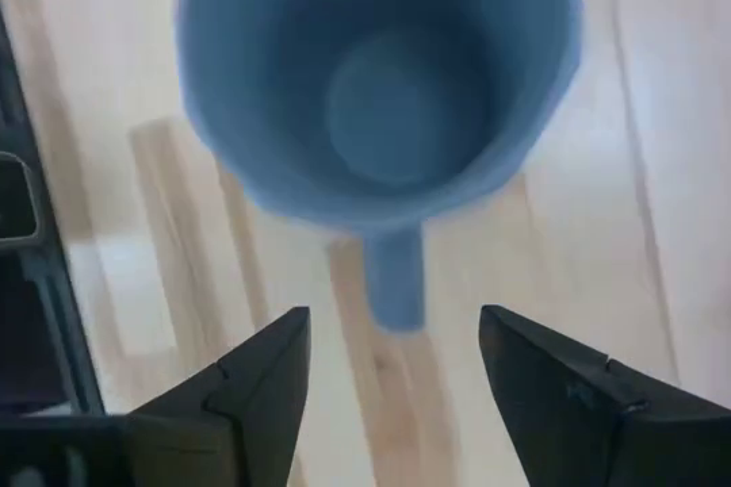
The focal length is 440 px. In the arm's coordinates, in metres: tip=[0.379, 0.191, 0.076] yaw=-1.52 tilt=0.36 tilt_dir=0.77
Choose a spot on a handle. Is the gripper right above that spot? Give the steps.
Handle: pixel (393, 248)
Going straight down, the gripper lands at: (424, 272)
Offset right in the picture ~ -0.014 m
Offset up in the picture ~ 0.011 m
Picture right, in the arm's axes = (cos(yaw), sin(yaw)) = (cos(-1.52), sin(-1.52)) = (0.051, -0.999)
Picture up, in the arm's axes = (-sin(yaw), cos(yaw)) = (0.999, 0.051)
Move = offset right * picture right + offset up * picture up = -0.014 * (0.051, -0.999) + 0.011 * (0.999, 0.051) = (0.010, 0.015) m
New position = tip + move = (0.379, 0.191) + (0.010, 0.015) = (0.389, 0.206) m
Length of the move = sqrt(0.010**2 + 0.015**2) = 0.018 m
Lined up (within 0.02 m)? 0.018 < 0.02, so yes
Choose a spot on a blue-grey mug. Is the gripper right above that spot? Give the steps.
Blue-grey mug: pixel (371, 103)
Going straight down, the gripper lands at: (424, 272)
Offset right in the picture ~ -0.023 m
Offset up in the picture ~ 0.071 m
Picture right, in the arm's axes = (cos(yaw), sin(yaw)) = (cos(-1.52), sin(-1.52)) = (0.051, -0.999)
Picture up, in the arm's axes = (-sin(yaw), cos(yaw)) = (0.999, 0.051)
Move = offset right * picture right + offset up * picture up = -0.023 * (0.051, -0.999) + 0.071 * (0.999, 0.051) = (0.070, 0.027) m
New position = tip + move = (0.379, 0.191) + (0.070, 0.027) = (0.449, 0.218) m
Length of the move = sqrt(0.070**2 + 0.027**2) = 0.075 m
Lined up (within 0.02 m)? 0.075 >= 0.02, so no
